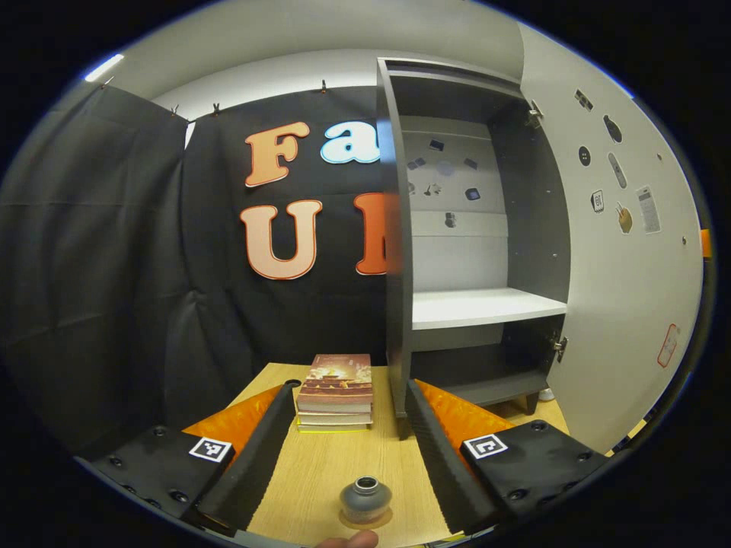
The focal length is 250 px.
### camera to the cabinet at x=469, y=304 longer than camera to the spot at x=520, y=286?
No

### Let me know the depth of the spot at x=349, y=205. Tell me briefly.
Somewhere near 81.2 centimetres.

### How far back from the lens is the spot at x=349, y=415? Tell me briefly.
Around 46.7 centimetres.

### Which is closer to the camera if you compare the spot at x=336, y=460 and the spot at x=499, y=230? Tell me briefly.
Should be the spot at x=336, y=460.

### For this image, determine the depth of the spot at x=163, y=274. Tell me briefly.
Maybe 66.9 centimetres.

